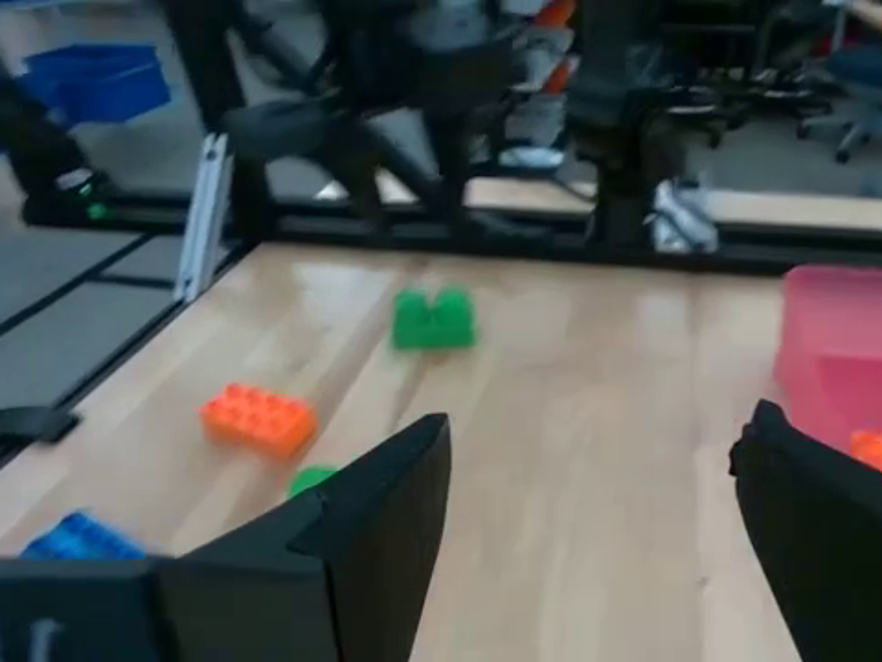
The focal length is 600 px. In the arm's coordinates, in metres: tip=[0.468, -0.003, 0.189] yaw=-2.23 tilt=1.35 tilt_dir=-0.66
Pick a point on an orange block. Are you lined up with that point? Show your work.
Orange block: at (252, 416)
Where the gripper would land if lowered vertically: below the image
Offset right in the image: about -0.182 m
Offset up in the image: about 0.189 m
Image right, in the arm's axes = (cos(yaw), sin(yaw)) = (cos(-2.23), sin(-2.23)) = (-0.612, -0.790)
Image up, in the arm's axes = (-sin(yaw), cos(yaw)) = (0.790, -0.612)
Move = offset right * image right + offset up * image up = -0.182 * (-0.612, -0.790) + 0.189 * (0.790, -0.612) = (0.261, 0.028) m
Target = tip + move = (0.468, -0.003) + (0.261, 0.028) = (0.729, 0.025) m
Distance to move = sqrt(0.261^2 + 0.028^2) = 0.262 m
Lined up (within 0.02 m)? 0.262 >= 0.02, so no
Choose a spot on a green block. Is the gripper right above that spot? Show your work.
Green block: at (430, 328)
Where the gripper would land if lowered vertically: below the image
Offset right in the image: about -0.086 m
Offset up in the image: about 0.280 m
Image right, in the arm's axes = (cos(yaw), sin(yaw)) = (cos(-2.23), sin(-2.23)) = (-0.612, -0.790)
Image up, in the arm's axes = (-sin(yaw), cos(yaw)) = (0.790, -0.612)
Move = offset right * image right + offset up * image up = -0.086 * (-0.612, -0.790) + 0.280 * (0.790, -0.612) = (0.274, -0.103) m
Target = tip + move = (0.468, -0.003) + (0.274, -0.103) = (0.742, -0.106) m
Distance to move = sqrt(0.274^2 + (-0.103)^2) = 0.293 m
Lined up (within 0.02 m)? 0.293 >= 0.02, so no
